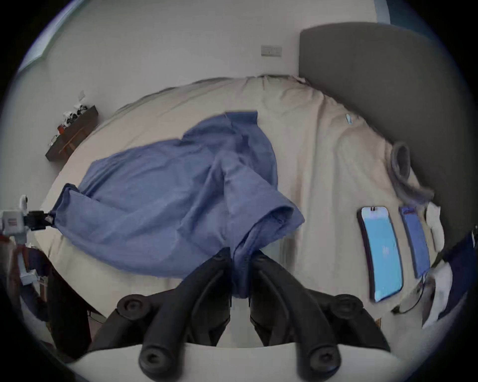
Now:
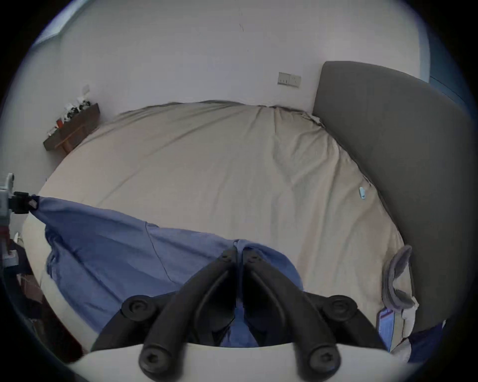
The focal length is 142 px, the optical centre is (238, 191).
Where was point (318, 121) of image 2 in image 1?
[304, 81]
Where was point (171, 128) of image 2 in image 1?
[171, 102]
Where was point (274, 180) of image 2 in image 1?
[265, 111]
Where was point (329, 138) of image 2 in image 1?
[315, 91]
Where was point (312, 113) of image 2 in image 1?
[297, 76]
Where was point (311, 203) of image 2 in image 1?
[300, 121]
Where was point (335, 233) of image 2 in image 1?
[326, 137]
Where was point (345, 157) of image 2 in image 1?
[331, 101]
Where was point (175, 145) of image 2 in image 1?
[177, 109]
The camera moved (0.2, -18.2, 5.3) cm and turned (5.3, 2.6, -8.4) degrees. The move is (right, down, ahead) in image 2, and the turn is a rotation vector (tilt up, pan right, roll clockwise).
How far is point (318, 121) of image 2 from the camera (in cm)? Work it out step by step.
Match in image 1: (304, 81)
Lens distortion: too large to triangulate
Estimated depth ≈ 82.4 cm
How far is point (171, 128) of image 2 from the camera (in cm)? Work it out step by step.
Match in image 1: (171, 102)
Lens distortion: too large to triangulate
Estimated depth ≈ 63.3 cm
